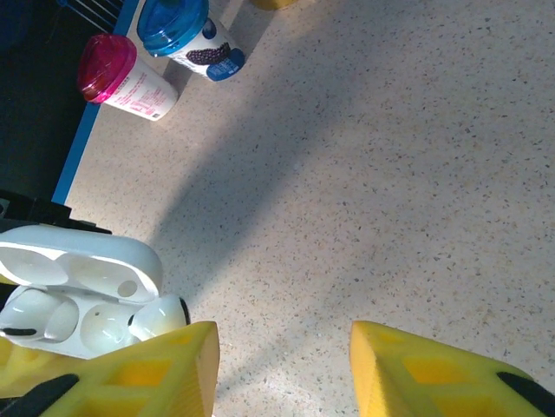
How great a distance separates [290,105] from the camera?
0.395 meters

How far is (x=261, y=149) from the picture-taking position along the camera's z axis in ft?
1.327

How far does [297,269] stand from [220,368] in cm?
14.0

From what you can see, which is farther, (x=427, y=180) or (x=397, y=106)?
(x=397, y=106)

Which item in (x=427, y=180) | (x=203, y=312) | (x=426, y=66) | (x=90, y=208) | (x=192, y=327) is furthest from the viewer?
(x=90, y=208)

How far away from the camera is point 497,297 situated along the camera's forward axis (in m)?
0.254

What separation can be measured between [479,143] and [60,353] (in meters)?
0.314

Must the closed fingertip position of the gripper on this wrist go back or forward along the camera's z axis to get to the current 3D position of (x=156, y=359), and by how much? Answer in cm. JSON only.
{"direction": "back", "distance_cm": 2.3}

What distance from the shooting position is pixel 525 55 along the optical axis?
280 mm

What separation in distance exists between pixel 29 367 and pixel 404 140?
31.1 centimetres

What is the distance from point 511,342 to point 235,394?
0.257 metres

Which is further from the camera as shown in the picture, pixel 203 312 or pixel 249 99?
pixel 249 99

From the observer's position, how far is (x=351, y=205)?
1.083 feet

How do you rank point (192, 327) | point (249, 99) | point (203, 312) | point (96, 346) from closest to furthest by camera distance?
point (192, 327)
point (96, 346)
point (203, 312)
point (249, 99)

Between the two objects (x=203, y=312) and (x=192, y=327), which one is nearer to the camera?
(x=192, y=327)

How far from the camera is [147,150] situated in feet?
1.710

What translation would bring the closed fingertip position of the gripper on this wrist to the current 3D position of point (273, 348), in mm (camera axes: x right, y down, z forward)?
(-7, 102, 246)

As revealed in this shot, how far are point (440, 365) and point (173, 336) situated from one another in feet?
0.194

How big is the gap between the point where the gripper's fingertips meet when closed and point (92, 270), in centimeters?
6.1

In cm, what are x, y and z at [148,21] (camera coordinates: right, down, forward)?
(-15.5, -22.7, 40.0)

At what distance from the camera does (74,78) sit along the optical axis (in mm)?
656

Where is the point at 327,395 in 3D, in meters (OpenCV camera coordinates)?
(0.044, 0.164, 0.302)

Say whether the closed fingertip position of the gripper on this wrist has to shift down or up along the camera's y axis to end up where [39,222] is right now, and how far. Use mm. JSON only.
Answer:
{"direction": "up", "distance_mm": 29}

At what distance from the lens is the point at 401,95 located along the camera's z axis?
328 millimetres

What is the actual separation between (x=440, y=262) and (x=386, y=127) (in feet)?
0.450

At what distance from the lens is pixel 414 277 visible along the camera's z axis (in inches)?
11.29

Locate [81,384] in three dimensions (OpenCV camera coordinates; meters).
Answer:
(-0.035, 0.031, 0.060)
